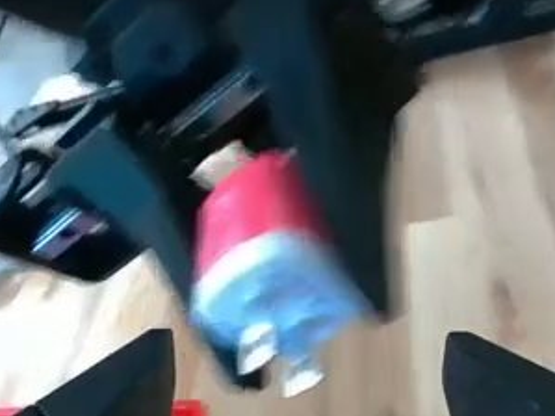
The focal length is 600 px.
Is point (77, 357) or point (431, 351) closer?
point (431, 351)

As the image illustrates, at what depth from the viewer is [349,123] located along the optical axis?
14.2 centimetres

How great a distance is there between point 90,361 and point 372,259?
324 millimetres

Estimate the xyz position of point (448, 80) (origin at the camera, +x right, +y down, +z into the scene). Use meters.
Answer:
(0.139, -0.103, 0.506)

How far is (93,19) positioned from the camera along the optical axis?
16.7 cm

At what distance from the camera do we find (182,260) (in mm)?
146

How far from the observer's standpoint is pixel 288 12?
0.137 meters

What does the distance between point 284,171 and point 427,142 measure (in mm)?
340

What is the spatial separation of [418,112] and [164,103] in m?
0.347

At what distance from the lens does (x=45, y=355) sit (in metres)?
0.415

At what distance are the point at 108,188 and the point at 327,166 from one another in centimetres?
6.4

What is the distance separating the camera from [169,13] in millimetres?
165

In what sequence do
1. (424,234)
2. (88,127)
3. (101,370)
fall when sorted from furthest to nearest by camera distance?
1. (424,234)
2. (88,127)
3. (101,370)

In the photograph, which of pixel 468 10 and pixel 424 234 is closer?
pixel 468 10

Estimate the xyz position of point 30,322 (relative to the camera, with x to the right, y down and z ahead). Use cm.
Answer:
(-18.8, 8.7, 44.7)

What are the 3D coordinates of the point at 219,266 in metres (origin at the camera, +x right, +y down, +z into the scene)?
(-0.012, 0.012, 0.121)

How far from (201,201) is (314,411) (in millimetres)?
187

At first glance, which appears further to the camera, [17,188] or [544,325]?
[544,325]

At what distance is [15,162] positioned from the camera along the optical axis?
0.180 m

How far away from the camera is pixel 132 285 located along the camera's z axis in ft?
1.451

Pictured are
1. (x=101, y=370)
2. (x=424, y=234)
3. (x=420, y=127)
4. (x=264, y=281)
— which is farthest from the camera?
(x=420, y=127)

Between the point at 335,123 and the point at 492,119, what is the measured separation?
1.152 feet

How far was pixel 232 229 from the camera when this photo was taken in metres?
0.126
